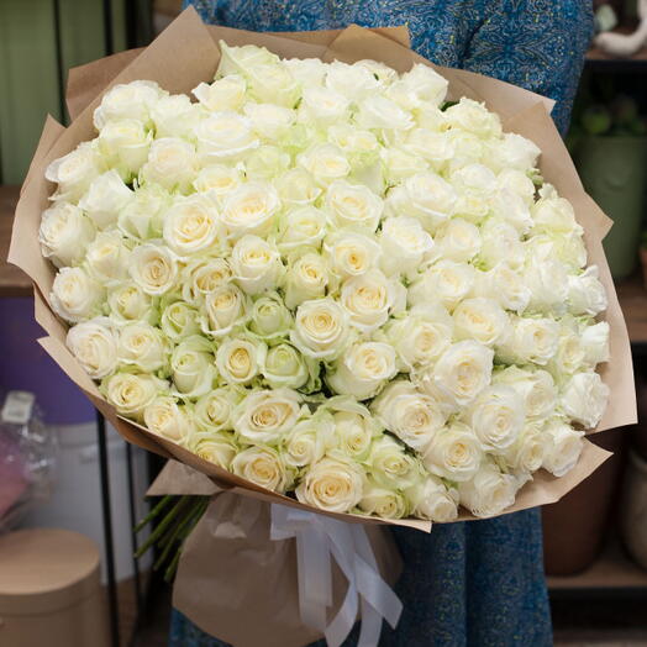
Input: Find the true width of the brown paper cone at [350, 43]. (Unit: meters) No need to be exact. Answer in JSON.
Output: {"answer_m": 0.56}
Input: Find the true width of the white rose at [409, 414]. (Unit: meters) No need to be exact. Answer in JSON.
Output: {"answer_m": 0.05}
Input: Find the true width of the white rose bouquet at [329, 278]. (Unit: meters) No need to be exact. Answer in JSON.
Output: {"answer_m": 0.53}
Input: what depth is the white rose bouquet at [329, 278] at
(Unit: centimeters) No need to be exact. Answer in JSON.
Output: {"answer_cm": 124}
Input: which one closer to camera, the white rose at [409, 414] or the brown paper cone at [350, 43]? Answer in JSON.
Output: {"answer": "white rose"}
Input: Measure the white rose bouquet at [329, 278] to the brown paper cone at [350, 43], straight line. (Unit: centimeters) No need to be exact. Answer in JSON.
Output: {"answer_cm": 31}
